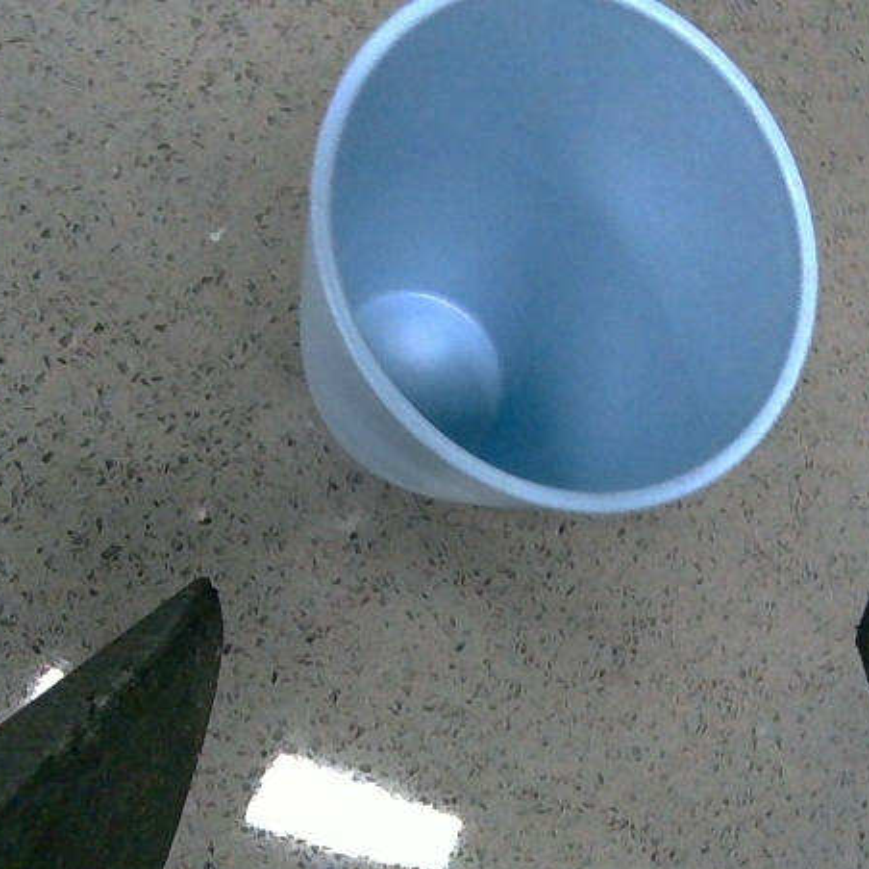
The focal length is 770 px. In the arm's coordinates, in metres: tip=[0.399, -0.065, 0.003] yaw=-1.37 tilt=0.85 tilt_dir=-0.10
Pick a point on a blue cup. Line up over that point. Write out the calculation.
Blue cup: at (562, 268)
Where the gripper would land: (362, 661)
Error right in the picture ≈ 0.028 m
Error up in the picture ≈ 0.085 m
Picture right, in the arm's axes = (cos(yaw), sin(yaw)) = (cos(-1.37), sin(-1.37)) = (0.199, -0.980)
Picture up, in the arm's axes = (-sin(yaw), cos(yaw)) = (0.980, 0.199)
Move = error right · picture right + error up · picture up = 0.028 · (0.199, -0.980) + 0.085 · (0.980, 0.199) = (0.089, -0.011) m
Target = tip + move = (0.399, -0.065) + (0.089, -0.011) = (0.488, -0.076) m
Distance to move = √(0.089² + (-0.011)²) = 0.090 m
Lined up to begin with (within 0.02 m)? 0.090 ≥ 0.02, so no
